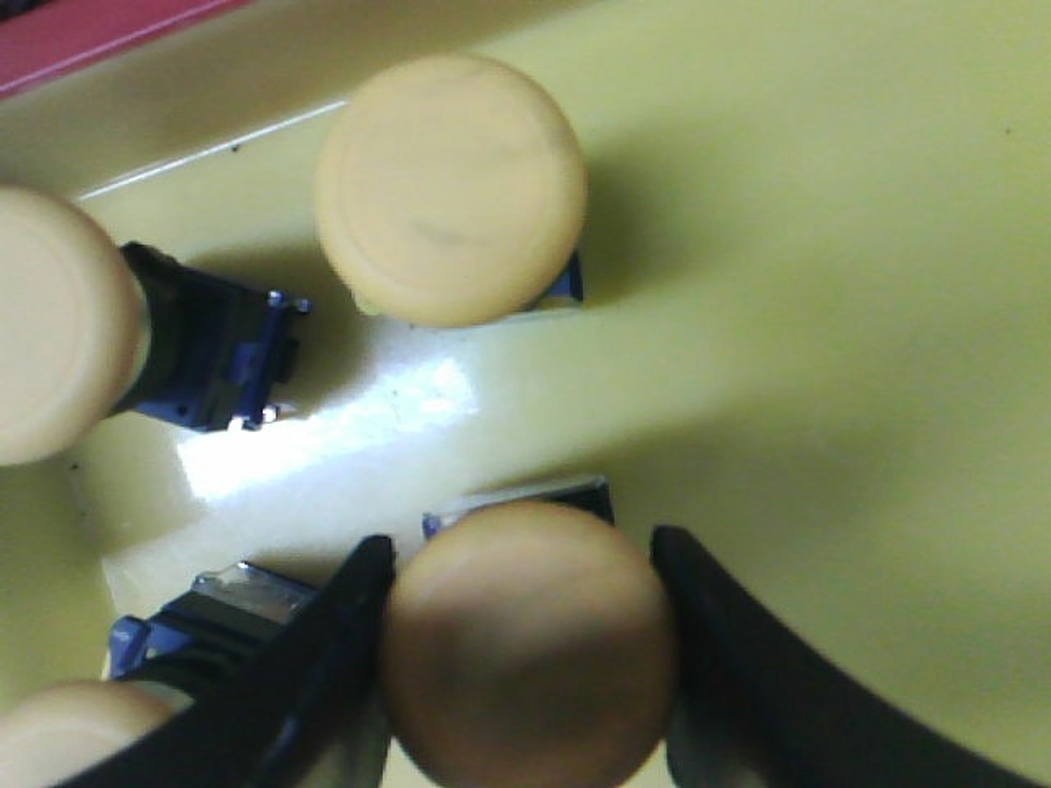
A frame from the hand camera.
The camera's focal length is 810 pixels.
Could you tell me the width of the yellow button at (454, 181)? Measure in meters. 0.038 meters
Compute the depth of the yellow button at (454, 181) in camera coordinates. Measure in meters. 0.112 meters
